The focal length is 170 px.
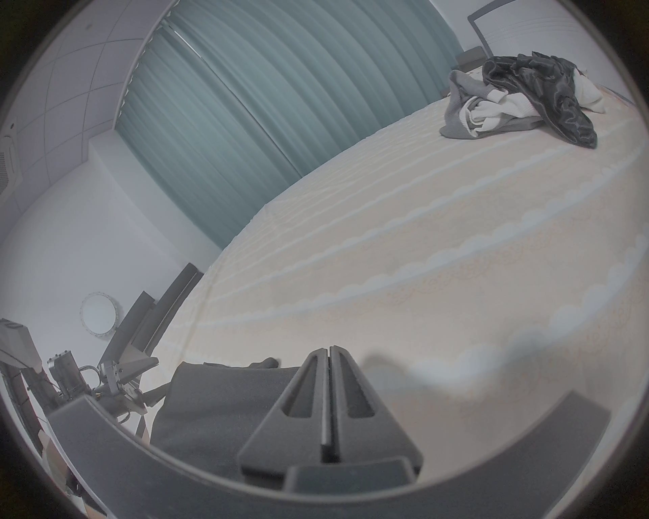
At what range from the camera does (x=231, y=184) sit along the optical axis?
1602 millimetres

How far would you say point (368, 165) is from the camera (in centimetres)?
41.1

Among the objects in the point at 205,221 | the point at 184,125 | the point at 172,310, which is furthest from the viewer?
the point at 205,221

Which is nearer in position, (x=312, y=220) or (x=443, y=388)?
(x=443, y=388)

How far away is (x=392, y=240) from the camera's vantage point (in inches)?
6.69

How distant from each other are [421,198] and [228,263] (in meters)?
0.63

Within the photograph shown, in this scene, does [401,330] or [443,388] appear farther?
[401,330]

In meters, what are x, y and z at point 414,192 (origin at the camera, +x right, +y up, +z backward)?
(0.118, 0.088, -0.205)

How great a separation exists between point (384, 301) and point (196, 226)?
2.65m

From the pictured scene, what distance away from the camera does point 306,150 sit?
1.31 metres

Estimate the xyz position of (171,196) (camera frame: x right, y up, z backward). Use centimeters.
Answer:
(-202.1, 83.9, -178.5)

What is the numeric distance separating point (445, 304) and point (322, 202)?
14.21 inches

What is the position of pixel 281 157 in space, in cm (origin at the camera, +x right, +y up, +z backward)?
(-37.2, 89.6, -137.2)

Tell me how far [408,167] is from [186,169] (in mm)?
2263

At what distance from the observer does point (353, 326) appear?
0.13 m

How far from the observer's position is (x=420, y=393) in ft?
0.24

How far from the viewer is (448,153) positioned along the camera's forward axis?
21.9 cm

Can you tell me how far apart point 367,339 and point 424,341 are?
0.04m

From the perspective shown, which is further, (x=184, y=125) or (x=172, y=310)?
(x=172, y=310)

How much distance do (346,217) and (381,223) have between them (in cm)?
7.7

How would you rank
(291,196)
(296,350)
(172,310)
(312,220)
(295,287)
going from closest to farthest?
(296,350), (295,287), (312,220), (291,196), (172,310)

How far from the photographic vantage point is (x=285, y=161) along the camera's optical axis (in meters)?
1.40

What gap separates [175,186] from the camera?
1.67 metres
